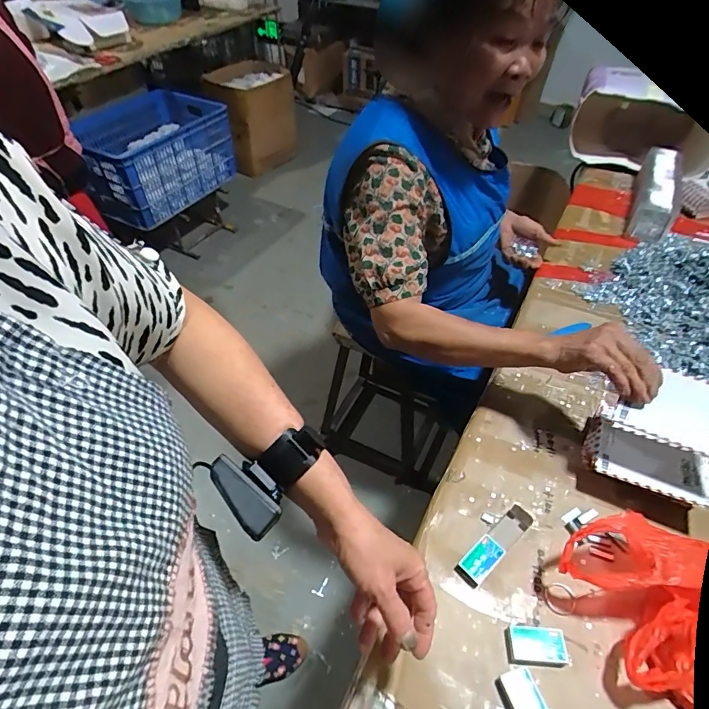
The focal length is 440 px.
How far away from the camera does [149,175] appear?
1.87 metres

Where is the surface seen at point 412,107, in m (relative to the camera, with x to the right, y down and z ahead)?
(0.089, -0.380, 0.682)

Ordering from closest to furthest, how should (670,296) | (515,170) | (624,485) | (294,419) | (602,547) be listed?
(294,419), (602,547), (624,485), (670,296), (515,170)

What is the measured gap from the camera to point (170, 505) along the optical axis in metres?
0.20

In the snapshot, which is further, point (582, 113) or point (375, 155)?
point (582, 113)

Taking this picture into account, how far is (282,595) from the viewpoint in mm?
1157

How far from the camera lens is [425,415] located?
1571mm

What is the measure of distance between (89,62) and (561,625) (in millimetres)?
2395

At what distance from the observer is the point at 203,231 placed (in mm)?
2298

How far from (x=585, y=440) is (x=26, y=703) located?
0.60m

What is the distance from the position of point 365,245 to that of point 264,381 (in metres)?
0.35

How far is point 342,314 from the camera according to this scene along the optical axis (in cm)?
96.9

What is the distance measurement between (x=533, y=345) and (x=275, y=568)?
3.213ft

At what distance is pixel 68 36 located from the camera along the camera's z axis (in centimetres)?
190.4

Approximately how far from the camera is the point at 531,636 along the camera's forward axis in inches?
17.51

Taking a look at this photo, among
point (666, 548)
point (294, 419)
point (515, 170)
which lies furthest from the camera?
point (515, 170)

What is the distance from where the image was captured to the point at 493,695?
0.42 meters

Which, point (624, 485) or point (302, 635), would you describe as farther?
point (302, 635)

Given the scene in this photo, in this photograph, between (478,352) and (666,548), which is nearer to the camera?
(666,548)

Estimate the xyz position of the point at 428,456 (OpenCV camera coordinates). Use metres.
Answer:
(0.231, 0.319, 1.392)

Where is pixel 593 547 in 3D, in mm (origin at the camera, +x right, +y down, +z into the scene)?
(275, 222, 511)

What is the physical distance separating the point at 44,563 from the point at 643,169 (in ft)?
4.35

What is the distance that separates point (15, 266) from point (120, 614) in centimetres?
14.4
